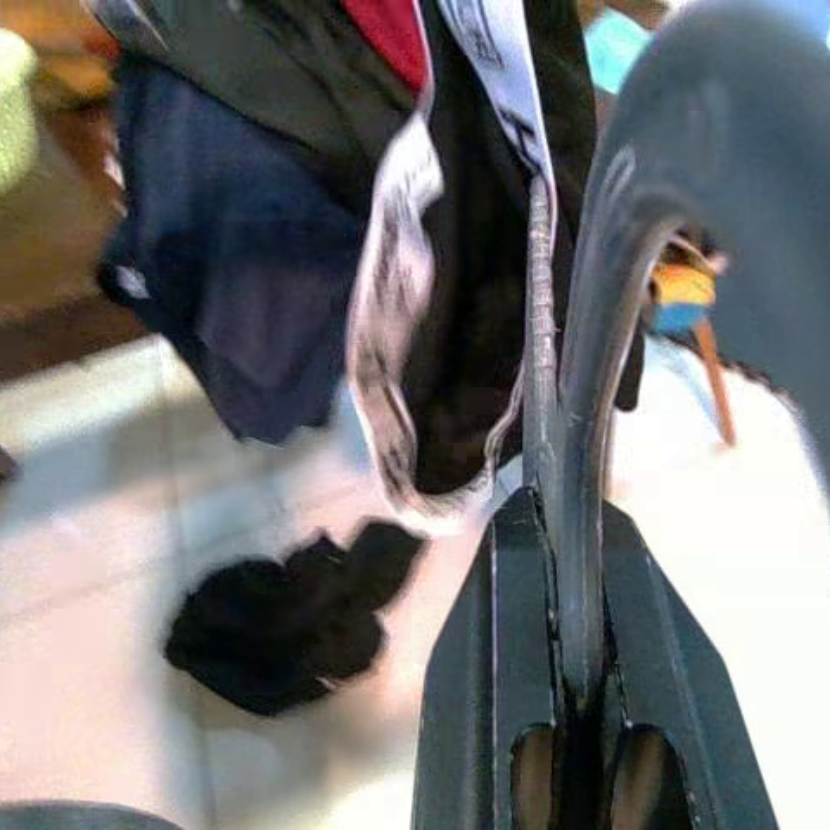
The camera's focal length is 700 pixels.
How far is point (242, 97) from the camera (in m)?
0.514
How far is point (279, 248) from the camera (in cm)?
52.5
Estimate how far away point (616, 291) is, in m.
0.057
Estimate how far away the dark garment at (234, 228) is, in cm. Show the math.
Actual size ≈ 24.6 cm
Endpoints: (218, 414), (244, 118)
Size in pixels = √((244 - 218)² + (414 - 118)²) = 297 px
Depth = focal length × actual size / size in pixels = 700 × 24.6 / 297 = 58.0 cm
